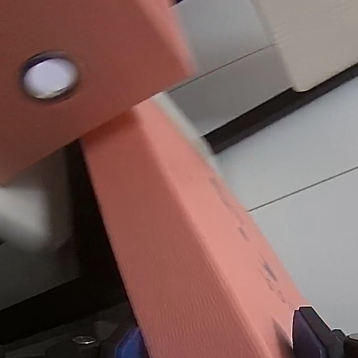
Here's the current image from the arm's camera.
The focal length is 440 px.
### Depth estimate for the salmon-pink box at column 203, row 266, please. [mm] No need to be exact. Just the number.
138

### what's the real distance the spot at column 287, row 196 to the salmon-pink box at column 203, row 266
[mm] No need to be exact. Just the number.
599

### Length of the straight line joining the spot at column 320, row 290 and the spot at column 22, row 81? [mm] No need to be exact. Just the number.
562

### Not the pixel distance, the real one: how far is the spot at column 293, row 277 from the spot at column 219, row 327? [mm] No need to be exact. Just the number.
557

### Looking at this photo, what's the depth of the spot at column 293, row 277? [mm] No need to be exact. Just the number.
646

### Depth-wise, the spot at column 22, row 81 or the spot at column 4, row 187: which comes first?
spot at column 22, row 81

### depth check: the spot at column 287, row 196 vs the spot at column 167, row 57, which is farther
spot at column 287, row 196

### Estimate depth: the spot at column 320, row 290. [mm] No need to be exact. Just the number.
618

